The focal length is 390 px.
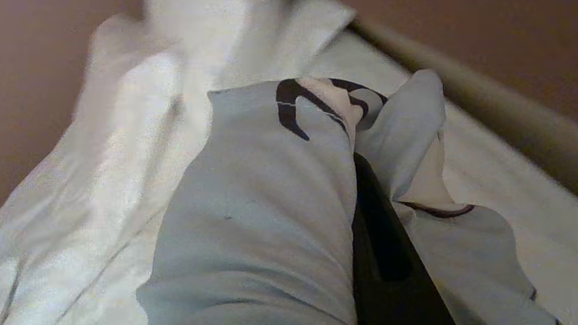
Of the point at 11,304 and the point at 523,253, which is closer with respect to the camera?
the point at 523,253

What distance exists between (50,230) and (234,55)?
885mm

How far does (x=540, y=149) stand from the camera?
54.5cm

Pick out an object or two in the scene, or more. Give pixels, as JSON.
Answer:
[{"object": "penguin pillow", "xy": [259, 213]}]

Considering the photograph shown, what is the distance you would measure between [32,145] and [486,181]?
1961 millimetres

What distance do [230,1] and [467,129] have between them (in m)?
0.50

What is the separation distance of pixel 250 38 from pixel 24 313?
3.344 ft

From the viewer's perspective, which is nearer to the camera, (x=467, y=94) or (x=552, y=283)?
(x=552, y=283)

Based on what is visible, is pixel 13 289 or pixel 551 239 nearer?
pixel 551 239

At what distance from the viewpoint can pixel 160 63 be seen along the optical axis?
32.88 inches

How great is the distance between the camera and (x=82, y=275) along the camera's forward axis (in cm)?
106.2

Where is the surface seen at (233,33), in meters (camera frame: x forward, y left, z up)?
(0.786, 0.109, 0.254)

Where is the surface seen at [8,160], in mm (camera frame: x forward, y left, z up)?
(1817, 1276, 6)

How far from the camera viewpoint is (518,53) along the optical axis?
0.39 metres

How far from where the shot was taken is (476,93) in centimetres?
61.8

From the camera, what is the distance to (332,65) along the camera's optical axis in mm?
892

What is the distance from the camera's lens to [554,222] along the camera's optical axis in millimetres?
482

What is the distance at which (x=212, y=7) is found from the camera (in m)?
0.79
